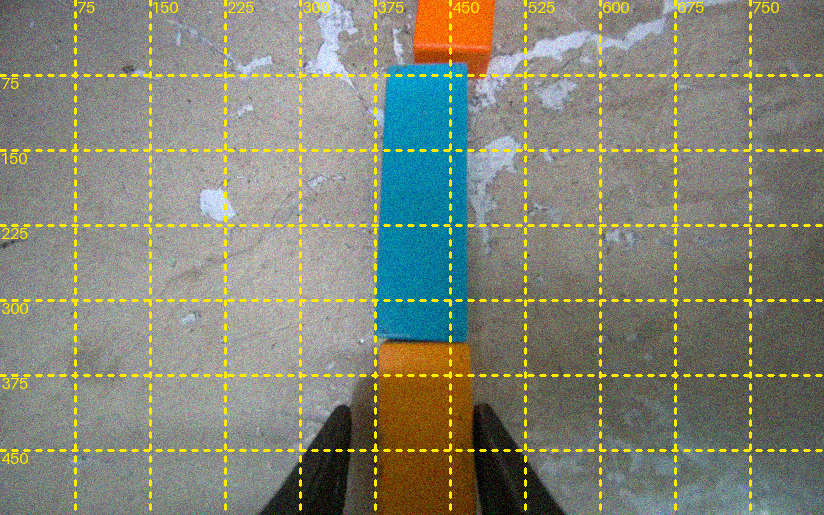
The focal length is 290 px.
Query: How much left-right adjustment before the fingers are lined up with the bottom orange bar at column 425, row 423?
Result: right: 0.4 cm
